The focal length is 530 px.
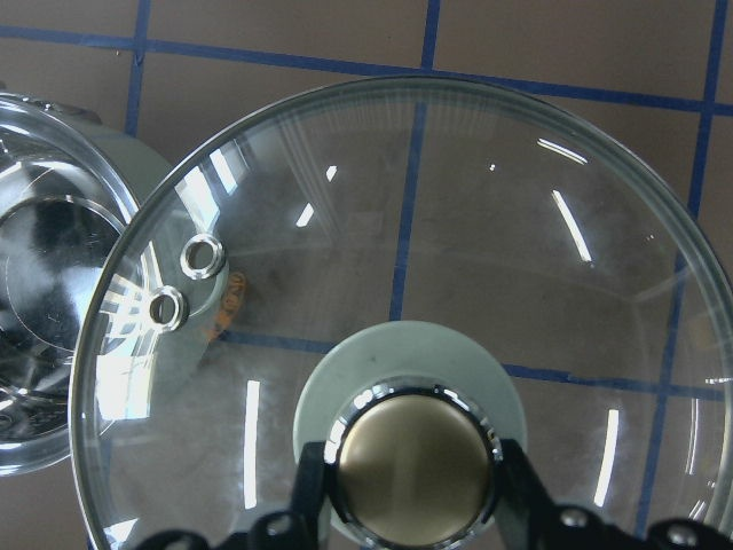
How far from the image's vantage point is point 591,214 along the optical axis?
0.223m

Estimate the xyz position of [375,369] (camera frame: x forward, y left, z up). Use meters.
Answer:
(0.164, 0.000, -0.030)

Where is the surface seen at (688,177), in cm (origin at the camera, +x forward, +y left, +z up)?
(43.7, -26.1, 7.8)

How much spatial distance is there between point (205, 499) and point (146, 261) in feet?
0.339

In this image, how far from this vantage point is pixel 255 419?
0.839 ft

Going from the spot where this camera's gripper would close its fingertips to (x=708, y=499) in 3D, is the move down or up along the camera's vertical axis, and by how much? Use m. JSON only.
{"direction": "down", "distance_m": 0.026}

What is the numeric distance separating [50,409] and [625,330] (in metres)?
0.428

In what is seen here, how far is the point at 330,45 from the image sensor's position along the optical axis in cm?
43.9

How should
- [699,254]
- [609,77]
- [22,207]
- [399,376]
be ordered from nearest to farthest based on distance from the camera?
[399,376], [699,254], [22,207], [609,77]

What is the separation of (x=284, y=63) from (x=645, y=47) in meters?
0.297

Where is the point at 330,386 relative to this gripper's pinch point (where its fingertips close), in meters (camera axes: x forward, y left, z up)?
(0.006, 0.024, 0.024)

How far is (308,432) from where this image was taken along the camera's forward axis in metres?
0.166

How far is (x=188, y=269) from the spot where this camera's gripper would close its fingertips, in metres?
0.119

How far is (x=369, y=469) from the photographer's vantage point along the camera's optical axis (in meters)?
0.138

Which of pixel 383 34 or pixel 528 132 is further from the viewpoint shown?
pixel 383 34

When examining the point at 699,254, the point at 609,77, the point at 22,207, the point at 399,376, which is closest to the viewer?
the point at 399,376

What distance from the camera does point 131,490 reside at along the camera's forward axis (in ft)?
0.670

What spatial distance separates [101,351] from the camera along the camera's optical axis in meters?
0.205

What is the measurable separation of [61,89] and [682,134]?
521 millimetres

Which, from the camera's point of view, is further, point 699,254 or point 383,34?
point 383,34

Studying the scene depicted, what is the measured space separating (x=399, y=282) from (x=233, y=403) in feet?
0.506

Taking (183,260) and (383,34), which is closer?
(183,260)

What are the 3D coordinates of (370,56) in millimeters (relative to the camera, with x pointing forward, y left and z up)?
(439, 3, 178)

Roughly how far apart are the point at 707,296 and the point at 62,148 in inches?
13.95

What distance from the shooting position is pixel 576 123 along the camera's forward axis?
196 millimetres

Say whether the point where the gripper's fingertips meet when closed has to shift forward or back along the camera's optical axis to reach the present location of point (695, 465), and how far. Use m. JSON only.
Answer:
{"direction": "forward", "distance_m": 0.043}

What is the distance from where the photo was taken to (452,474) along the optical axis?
0.445 feet
